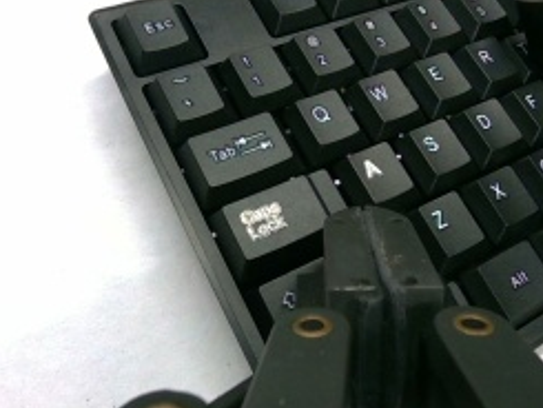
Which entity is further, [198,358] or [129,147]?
[129,147]

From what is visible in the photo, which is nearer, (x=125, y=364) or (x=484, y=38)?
(x=125, y=364)

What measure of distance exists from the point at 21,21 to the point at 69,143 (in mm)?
46

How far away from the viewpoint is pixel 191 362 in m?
0.11

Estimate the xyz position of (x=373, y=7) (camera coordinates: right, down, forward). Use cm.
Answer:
(3.1, -5.9, 14.4)

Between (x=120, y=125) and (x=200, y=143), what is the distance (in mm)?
36

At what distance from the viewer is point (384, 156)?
0.388ft

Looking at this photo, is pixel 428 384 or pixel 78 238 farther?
pixel 78 238

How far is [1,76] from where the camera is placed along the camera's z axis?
0.14m

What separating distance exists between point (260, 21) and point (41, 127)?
0.07 m

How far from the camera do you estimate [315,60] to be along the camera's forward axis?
0.13 m

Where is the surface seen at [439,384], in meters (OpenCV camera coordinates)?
(0.023, 0.025, 0.062)

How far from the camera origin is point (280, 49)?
13.4cm

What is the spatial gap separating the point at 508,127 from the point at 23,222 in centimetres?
12.8

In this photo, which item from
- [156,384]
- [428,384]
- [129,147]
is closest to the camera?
[428,384]

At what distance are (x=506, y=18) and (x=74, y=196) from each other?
13.6 cm

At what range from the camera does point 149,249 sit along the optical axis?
12.5cm

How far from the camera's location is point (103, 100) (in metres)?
0.14

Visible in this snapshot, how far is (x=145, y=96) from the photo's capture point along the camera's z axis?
4.88 inches

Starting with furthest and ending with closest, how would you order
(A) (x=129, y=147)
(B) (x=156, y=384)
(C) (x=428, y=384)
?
(A) (x=129, y=147)
(B) (x=156, y=384)
(C) (x=428, y=384)

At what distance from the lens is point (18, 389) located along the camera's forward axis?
108 millimetres

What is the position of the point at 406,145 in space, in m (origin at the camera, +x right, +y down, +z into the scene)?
(0.035, -0.015, 0.123)
